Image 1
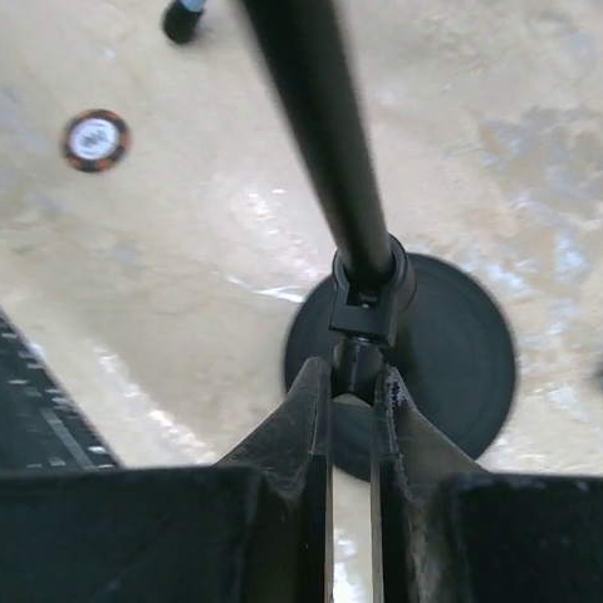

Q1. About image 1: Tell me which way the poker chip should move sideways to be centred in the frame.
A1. right

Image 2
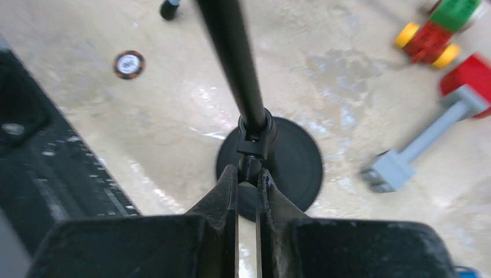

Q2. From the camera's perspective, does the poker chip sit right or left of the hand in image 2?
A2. left

